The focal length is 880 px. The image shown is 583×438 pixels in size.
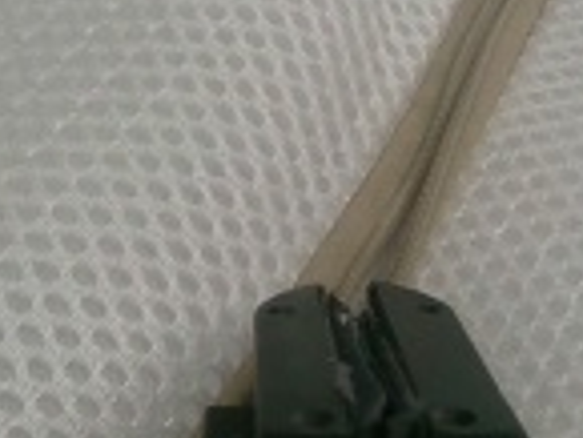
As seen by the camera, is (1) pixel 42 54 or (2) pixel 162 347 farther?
(1) pixel 42 54

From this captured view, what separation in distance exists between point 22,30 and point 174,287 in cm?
4.7

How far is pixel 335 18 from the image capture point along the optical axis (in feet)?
0.455

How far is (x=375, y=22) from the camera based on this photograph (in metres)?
0.142

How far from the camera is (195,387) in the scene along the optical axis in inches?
3.66

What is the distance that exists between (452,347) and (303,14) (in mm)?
70

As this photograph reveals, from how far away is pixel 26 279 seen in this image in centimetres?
10.8

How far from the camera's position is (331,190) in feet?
0.415

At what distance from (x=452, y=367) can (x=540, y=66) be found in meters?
0.082

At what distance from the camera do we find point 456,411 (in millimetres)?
74

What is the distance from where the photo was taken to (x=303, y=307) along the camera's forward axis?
0.092 m

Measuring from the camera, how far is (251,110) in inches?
4.99

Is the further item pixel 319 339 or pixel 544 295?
pixel 544 295

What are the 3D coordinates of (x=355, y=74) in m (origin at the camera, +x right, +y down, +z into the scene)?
(0.010, -0.022, 0.136)

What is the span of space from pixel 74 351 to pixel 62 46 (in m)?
0.046

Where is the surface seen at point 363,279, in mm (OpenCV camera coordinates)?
(9, 8, 110)

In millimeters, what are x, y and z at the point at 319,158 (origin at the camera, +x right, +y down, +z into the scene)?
(4, -8, 128)

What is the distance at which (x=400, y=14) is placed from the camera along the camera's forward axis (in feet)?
0.476

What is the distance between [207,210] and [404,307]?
1.48 inches

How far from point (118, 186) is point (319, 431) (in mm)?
55
